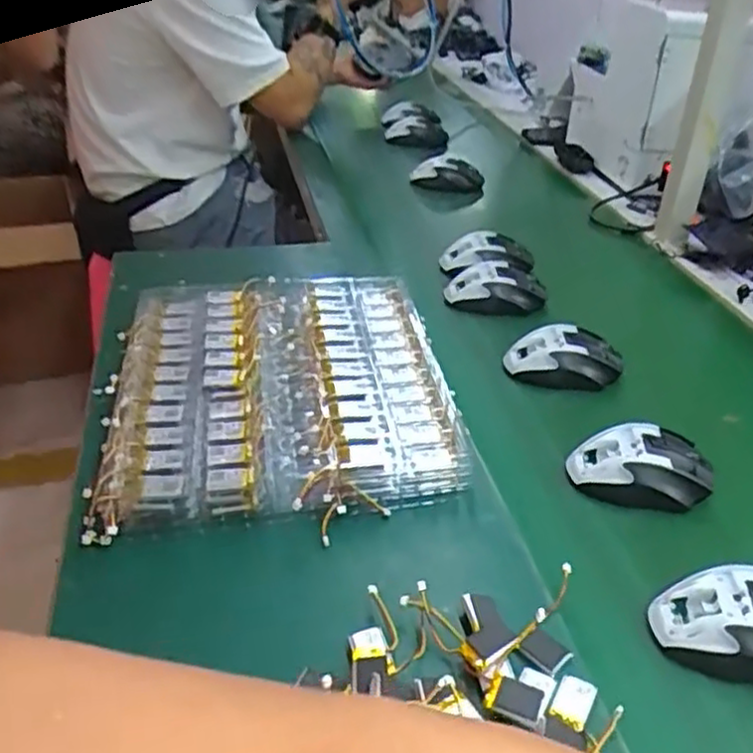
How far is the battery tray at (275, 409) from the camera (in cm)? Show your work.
Edge pixels: (100, 421), (462, 421)
Actual size ≈ 31.0 cm
Size in pixels = 462 - 100 = 362 px
Focal length ≈ 730 px
Depth = focal length · actual size / size in pixels = 730 · 31.0 / 362 = 62.5 cm
